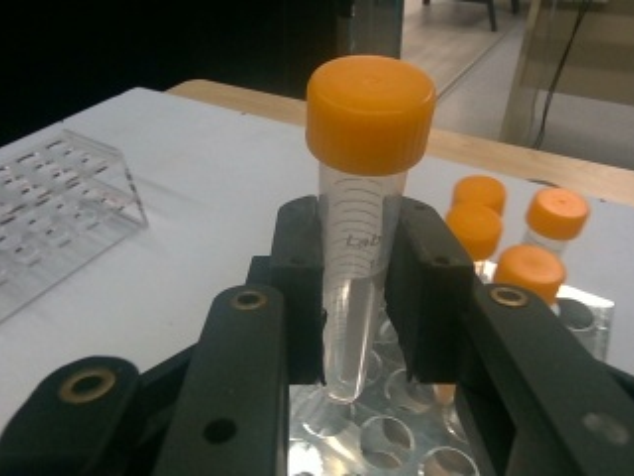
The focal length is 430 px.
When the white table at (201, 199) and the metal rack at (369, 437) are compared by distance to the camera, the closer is the metal rack.
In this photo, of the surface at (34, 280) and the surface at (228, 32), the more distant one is the surface at (228, 32).
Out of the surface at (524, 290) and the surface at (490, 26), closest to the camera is the surface at (524, 290).
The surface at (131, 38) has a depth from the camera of 103.2cm.
